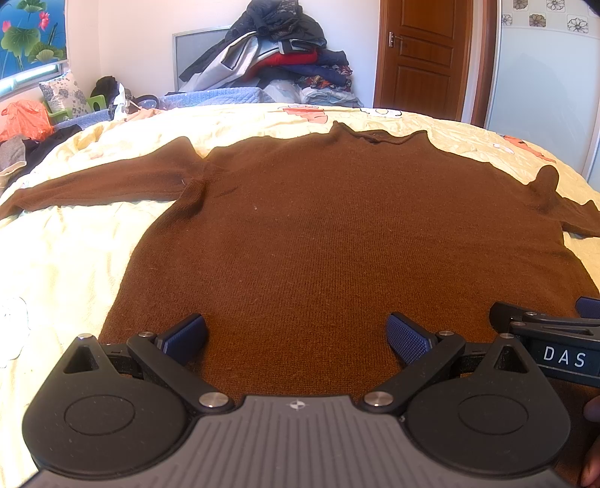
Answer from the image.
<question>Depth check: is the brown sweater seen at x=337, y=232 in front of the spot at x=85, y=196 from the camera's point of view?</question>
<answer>Yes.</answer>
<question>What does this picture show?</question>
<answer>A brown long-sleeved top is spread out on a bed with a pale yellow cover, with black gripper jaws in the foreground.</answer>
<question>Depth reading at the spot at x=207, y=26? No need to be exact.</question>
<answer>1.70 metres.</answer>
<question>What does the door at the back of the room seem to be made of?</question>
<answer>Brown wood, by the look of it</answer>
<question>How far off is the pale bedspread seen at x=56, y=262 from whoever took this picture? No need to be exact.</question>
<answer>0.17 metres.</answer>
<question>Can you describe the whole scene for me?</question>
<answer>This is a bedroom seen from just behind a dark two-jawed gripper, with a brown long-sleeved garment laid flat on a pale yellow bedspread. Another gripper-like device marked "DAS" is at the right edge, with a bit of a hand below it. In the background are a heap of clothes, a brown door and a colourful picture of pink flowers and green leaves.</answer>
